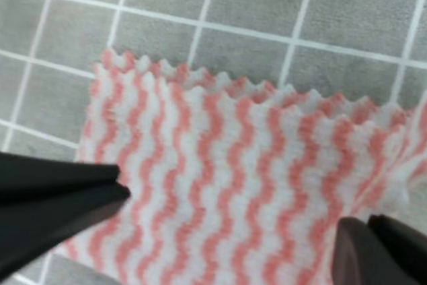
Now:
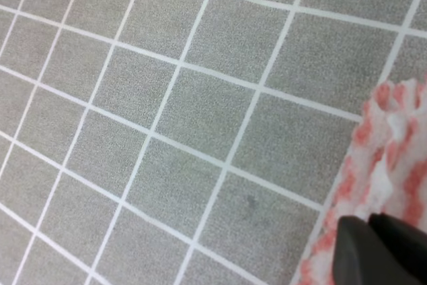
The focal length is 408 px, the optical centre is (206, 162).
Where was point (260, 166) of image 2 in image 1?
[38, 122]
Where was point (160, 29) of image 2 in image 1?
out of view
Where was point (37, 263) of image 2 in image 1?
out of view
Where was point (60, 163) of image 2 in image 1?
out of view
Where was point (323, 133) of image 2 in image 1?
[78, 91]
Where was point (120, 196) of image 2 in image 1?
out of view
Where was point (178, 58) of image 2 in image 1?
out of view
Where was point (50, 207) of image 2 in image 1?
out of view
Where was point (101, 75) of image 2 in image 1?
out of view
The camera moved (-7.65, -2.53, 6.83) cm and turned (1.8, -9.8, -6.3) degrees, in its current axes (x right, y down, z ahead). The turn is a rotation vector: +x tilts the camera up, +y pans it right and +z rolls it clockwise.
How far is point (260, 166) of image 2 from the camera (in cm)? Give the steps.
Same point in image 1: (38, 122)
Lens distortion: small
Corrected for the turn = (38, 122) rotated by (-1.8, 9.8, 6.3) degrees = (120, 123)
Parallax in x = 120 − 260 = -140 px
Pixels from centre = 120 − 206 = -86 px
Depth = (focal length × move right − pixels from centre × move ahead) / parallax = (408 × (-7.65) − (-86) × 6.83) / (-140) = (-3121.2 − (-587.38)) / (-140) = -2533.82 / (-140) = 18.1 cm
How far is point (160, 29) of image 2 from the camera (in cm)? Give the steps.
Same point in image 1: out of view, so can't triangulate
Estimated depth ≈ 22.2 cm
